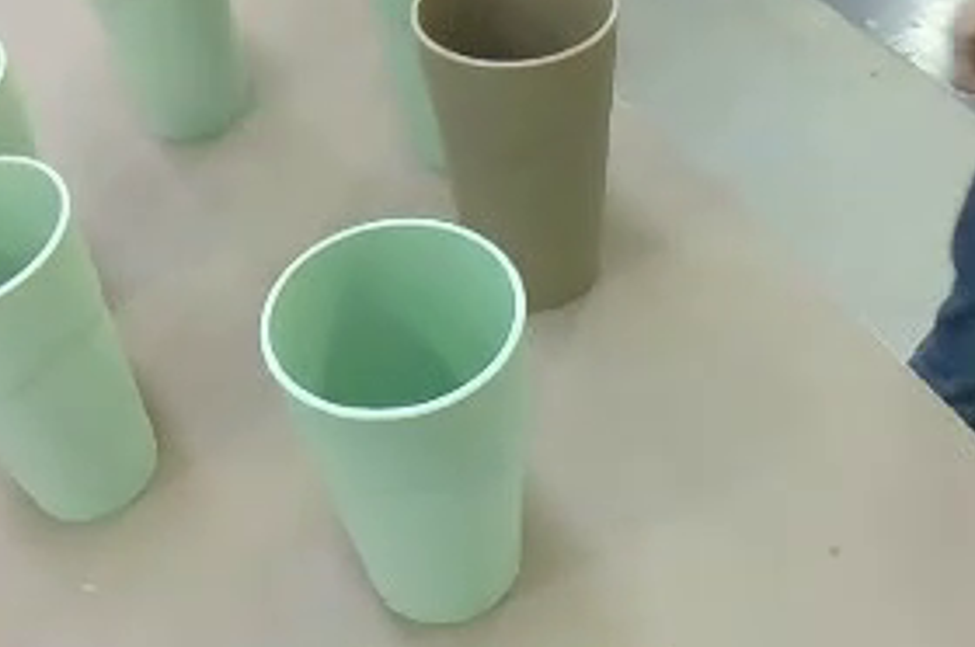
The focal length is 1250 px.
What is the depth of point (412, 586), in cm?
49.0
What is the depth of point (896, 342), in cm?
174.0
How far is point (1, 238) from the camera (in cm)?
50.7
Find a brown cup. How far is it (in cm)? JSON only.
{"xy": [520, 120], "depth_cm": 50.3}
